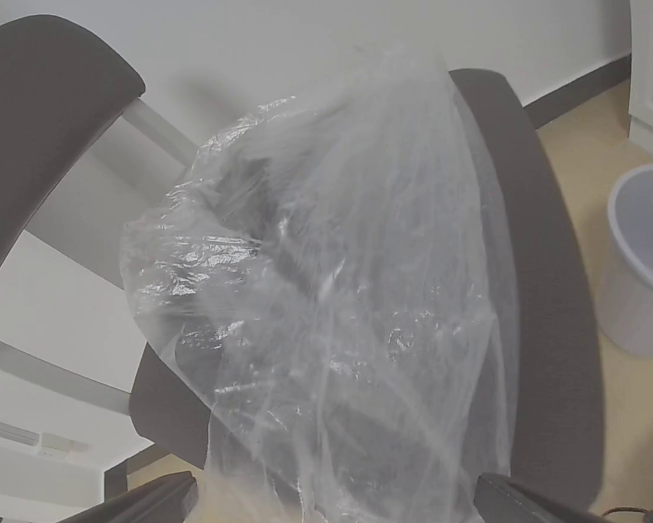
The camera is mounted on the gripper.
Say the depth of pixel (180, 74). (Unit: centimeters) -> 48.9 cm
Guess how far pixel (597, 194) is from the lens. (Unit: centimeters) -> 57.2 cm
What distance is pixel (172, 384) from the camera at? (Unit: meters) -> 0.222 m
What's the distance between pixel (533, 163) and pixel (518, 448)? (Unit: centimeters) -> 17.2 cm
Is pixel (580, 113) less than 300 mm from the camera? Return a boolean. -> False
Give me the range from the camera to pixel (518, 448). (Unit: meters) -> 0.087 m
